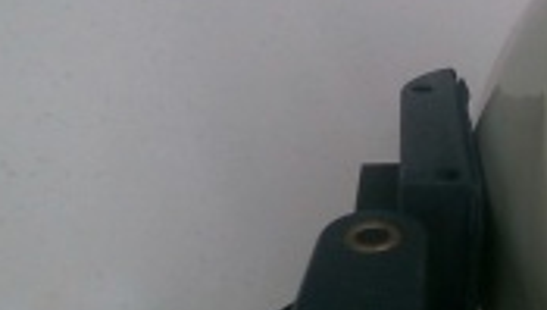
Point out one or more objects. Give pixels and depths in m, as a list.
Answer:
- tray (60,23): 0.177 m

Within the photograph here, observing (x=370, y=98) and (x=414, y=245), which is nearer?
(x=414, y=245)

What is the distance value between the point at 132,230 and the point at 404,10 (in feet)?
0.286

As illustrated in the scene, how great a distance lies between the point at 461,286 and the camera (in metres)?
0.077

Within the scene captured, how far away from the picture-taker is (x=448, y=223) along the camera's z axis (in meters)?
0.076

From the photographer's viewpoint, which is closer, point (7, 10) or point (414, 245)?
point (414, 245)

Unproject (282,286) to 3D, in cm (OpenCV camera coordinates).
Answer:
(0.3, 2.8, 15.6)

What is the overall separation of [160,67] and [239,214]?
1.64 inches

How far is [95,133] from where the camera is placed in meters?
0.167

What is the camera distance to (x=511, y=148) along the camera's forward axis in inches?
3.17

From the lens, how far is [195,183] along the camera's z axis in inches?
6.44

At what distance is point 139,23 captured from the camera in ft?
0.583

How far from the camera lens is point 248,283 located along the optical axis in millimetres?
156

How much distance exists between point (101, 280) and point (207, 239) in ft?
0.073

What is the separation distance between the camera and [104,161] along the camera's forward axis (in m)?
0.165

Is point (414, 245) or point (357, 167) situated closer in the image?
point (414, 245)

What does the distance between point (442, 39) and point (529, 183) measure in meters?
0.110

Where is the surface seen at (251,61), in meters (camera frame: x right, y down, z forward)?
(-0.005, -0.024, 0.175)
